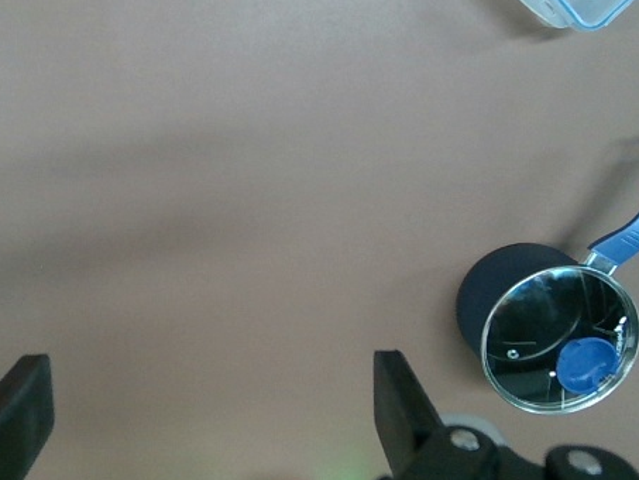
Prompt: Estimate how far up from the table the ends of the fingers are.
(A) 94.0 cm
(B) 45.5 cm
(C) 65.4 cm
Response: B

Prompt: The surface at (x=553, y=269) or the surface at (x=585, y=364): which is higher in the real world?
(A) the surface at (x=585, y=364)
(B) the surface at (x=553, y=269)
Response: A

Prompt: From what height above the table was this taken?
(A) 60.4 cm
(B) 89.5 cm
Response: A

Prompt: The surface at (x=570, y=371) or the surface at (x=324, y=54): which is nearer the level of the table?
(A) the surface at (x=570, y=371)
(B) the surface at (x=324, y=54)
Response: B

